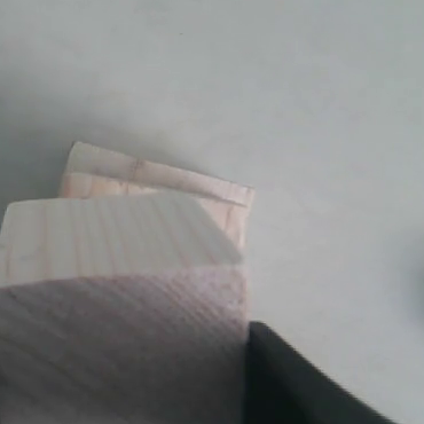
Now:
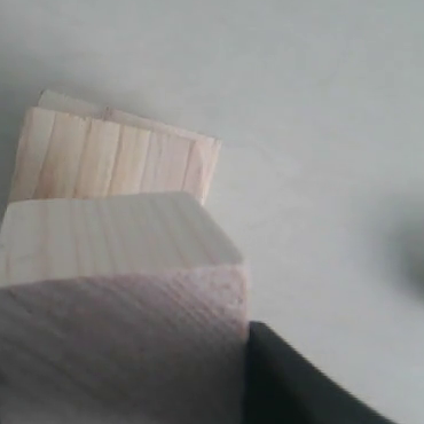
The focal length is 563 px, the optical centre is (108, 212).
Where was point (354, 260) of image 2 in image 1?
[389, 299]
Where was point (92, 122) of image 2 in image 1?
[128, 187]
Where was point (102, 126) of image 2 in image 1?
[139, 190]
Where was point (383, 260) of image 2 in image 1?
[418, 298]
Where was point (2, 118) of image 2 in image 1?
[30, 161]
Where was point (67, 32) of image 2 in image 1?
[93, 76]
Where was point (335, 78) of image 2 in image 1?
[364, 115]
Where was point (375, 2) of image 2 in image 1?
[403, 39]
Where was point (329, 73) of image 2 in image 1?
[358, 111]
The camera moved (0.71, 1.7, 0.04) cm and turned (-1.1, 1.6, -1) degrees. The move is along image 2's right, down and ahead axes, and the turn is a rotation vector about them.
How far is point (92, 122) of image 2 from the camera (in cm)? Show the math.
Same point in image 1: (128, 187)
Lens distortion: small
Without the rotation = (128, 187) rotated by (1.1, -1.6, 1) degrees = (113, 176)
Disparity in y = 176 - 122 = 54 px
Pixels from centre = 176 - 212 = -36 px
Depth = (focal length * move down - pixels from centre * move ahead) / disparity = (563 * 1.7 - (-36) * 0.04) / 54 = (957.1 - (-1.44)) / 54 = 958.54 / 54 = 17.8 cm
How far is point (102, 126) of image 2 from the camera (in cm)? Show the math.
Same point in image 1: (139, 190)
Lens distortion: small
Without the rotation = (139, 190) rotated by (1.1, -1.6, 1) degrees = (124, 180)
Disparity in y = 180 - 126 = 54 px
Pixels from centre = 180 - 212 = -32 px
Depth = (focal length * move down - pixels from centre * move ahead) / disparity = (563 * 1.7 - (-32) * 0.04) / 54 = (957.1 - (-1.28)) / 54 = 958.38 / 54 = 17.7 cm
